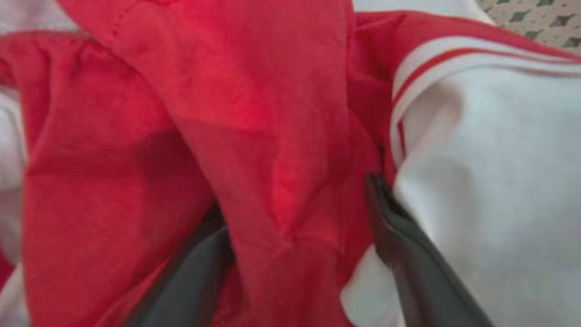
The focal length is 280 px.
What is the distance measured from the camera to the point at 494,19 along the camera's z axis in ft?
0.51

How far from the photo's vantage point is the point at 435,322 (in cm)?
7.8

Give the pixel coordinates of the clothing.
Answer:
[254, 83]

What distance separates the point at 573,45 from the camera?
0.434ft

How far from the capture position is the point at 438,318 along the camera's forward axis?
7.8 cm

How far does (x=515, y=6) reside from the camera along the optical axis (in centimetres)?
14.4

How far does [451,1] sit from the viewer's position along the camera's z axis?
0.16 meters

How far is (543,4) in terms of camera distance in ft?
0.44

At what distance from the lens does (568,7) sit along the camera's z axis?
12.6 cm
